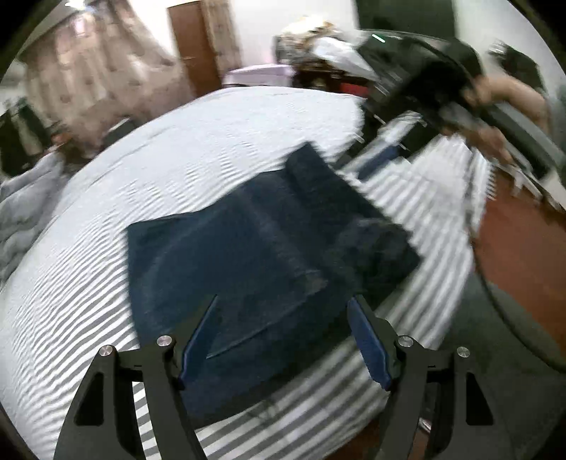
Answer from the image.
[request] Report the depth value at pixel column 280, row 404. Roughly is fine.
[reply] 143 mm
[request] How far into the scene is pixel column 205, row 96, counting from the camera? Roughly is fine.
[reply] 1131 mm
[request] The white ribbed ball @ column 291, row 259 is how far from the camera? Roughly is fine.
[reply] I don't see the white ribbed ball anywhere in the frame.
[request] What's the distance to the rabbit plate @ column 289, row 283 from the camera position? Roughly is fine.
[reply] The camera can't see the rabbit plate from here.
